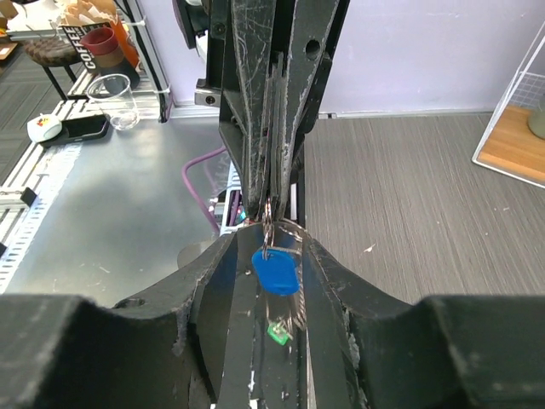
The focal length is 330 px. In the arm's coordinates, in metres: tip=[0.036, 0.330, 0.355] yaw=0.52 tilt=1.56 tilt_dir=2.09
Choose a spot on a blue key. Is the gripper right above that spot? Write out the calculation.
Blue key: pixel (275, 270)
Going straight down, the gripper lands at: (272, 277)
Gap right in the picture ≈ 0.002 m
Gap up in the picture ≈ 0.001 m
Picture right, in the arm's axes = (cos(yaw), sin(yaw)) = (cos(0.52), sin(0.52)) = (0.868, 0.497)
Picture up, in the arm's axes = (-sin(yaw), cos(yaw)) = (-0.497, 0.868)
Move = gap right × picture right + gap up × picture up = 0.002 × (0.868, 0.497) + 0.001 × (-0.497, 0.868) = (0.001, 0.002) m
New position = tip + move = (0.036, 0.330) + (0.001, 0.002) = (0.037, 0.332) m
Length of the move = √(0.001² + 0.002²) = 0.002 m
Lined up (within 0.02 m)? 0.002 < 0.02, so yes
